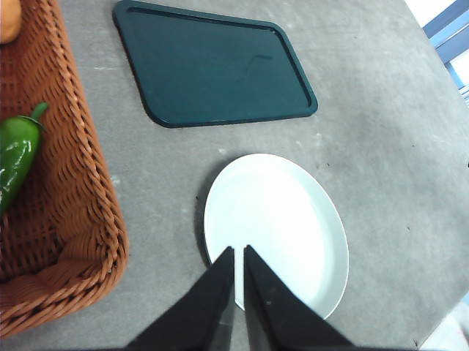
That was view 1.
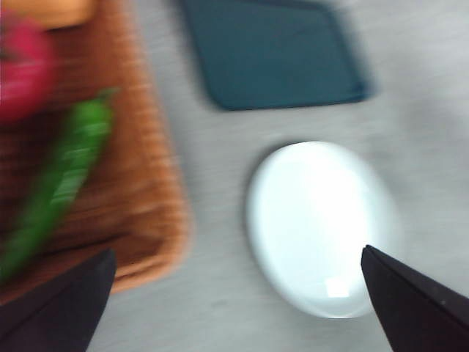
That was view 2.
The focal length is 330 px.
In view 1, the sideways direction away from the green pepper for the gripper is right.
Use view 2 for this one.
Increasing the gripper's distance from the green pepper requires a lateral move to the right.
